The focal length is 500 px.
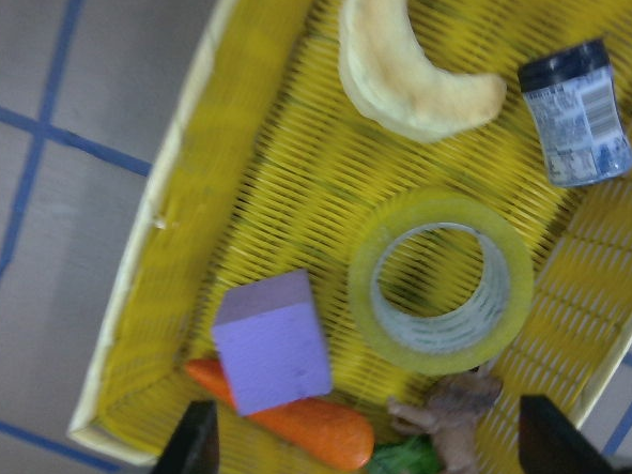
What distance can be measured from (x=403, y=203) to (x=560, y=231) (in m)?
0.12

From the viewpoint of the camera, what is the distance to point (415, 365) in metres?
0.31

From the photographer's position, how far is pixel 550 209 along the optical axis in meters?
0.33

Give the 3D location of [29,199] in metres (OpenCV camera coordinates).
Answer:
(-0.204, -0.027, 0.358)

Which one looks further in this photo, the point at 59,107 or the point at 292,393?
the point at 59,107

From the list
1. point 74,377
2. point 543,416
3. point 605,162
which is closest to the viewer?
point 543,416

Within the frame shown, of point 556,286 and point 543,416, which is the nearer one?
point 543,416

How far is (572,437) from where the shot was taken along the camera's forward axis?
11.8 cm

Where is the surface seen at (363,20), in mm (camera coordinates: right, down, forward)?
(26, -120, 273)

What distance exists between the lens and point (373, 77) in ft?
0.90

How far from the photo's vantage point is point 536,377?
1.066ft

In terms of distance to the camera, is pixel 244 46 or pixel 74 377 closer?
pixel 244 46

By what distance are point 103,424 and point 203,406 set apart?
0.21 meters

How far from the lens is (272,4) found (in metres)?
0.28

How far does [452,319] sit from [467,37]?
18.3cm

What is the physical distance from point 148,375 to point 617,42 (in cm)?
36.9

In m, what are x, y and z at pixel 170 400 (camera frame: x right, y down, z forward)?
(-0.100, 0.113, 0.347)

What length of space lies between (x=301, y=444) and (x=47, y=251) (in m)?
0.23

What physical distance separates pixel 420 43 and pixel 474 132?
6.7 cm

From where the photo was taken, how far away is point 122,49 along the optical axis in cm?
33.1

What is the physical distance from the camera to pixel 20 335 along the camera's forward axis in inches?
15.09

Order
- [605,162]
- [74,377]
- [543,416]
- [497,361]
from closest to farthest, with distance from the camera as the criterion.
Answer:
[543,416] → [605,162] → [497,361] → [74,377]

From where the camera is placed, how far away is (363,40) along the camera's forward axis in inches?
10.77
